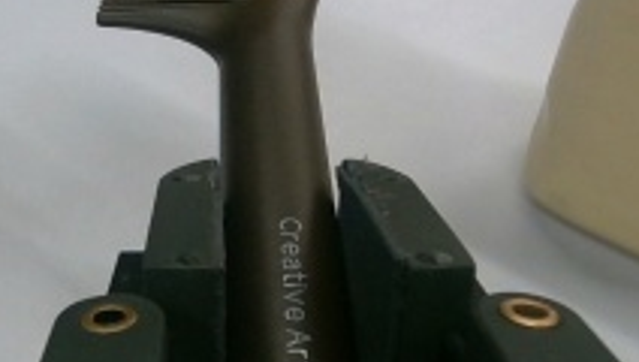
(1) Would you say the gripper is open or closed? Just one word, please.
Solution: Open
(2) What distance separates the surface at (242, 351) from the surface at (173, 149)? Report lengths in centimetres. Return JSON.
Solution: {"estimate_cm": 19.7}
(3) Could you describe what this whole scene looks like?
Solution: A dark brown object with pale lettering along its long shaft sits between two dark gripper jaws. The surface behind it is plain and whitish. Part of a smooth beige object shows at the right edge.
(4) What's the camera depth reading for the surface at (10, 179)? Report lengths in centimetres. Return JSON.
Solution: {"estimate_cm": 25.9}
(5) Tell me which of the surface at (173, 149) and the handle at (293, 324) is more distant from the lens. Return JSON.
Solution: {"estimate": "surface at (173, 149)"}
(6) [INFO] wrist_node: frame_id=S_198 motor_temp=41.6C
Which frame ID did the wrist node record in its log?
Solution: The wrist node recorded frame ID S_198.
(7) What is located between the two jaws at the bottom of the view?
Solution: A dark brown shaft with pale lettering on it is between the two jaws.
